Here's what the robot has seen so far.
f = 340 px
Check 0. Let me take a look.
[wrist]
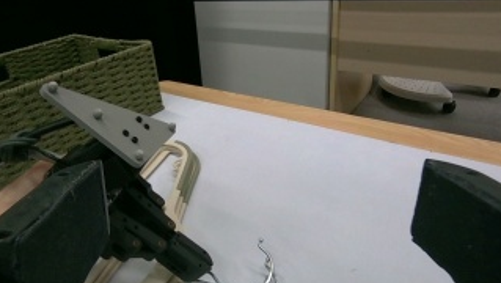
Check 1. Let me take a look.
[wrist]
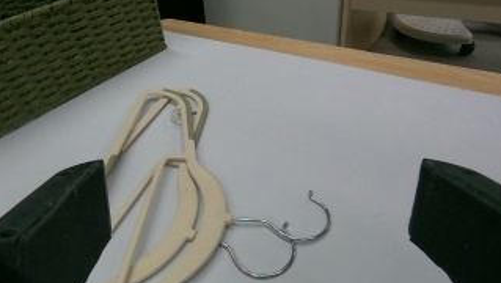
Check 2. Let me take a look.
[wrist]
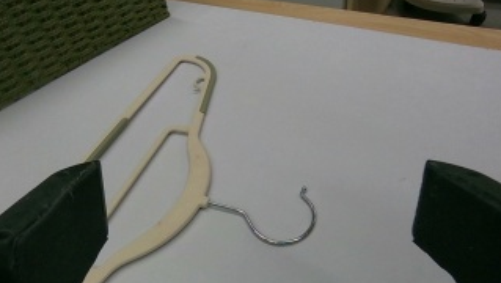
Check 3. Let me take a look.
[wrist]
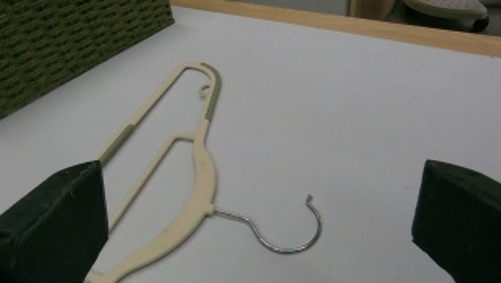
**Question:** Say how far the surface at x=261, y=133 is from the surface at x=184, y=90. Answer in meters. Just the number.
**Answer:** 0.12

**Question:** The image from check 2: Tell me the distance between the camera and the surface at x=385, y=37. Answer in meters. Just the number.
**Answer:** 0.42

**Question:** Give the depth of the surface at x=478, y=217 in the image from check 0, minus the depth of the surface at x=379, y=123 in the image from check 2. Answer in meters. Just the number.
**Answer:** -0.23

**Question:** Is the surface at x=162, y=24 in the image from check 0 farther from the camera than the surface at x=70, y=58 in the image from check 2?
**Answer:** yes

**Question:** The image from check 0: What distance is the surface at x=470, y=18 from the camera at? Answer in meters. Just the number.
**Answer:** 1.22

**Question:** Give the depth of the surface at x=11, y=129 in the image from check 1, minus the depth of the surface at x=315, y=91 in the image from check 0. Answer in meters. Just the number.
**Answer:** -1.23

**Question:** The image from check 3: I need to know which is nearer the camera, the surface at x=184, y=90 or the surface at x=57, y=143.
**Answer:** surface at x=57, y=143

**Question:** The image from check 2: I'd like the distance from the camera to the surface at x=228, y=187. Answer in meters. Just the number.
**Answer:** 0.26

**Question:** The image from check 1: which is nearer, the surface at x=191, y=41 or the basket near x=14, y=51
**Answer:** basket near x=14, y=51

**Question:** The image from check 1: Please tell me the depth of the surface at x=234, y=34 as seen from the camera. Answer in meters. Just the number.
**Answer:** 0.63

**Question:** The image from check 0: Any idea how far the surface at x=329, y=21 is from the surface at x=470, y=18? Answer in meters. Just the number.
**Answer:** 0.49

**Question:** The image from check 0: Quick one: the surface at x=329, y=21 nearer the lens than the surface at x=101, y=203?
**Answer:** no

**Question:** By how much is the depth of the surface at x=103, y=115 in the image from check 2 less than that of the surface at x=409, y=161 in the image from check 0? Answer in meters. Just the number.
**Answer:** 0.06

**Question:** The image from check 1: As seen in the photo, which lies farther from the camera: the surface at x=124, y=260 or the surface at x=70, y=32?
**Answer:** surface at x=70, y=32

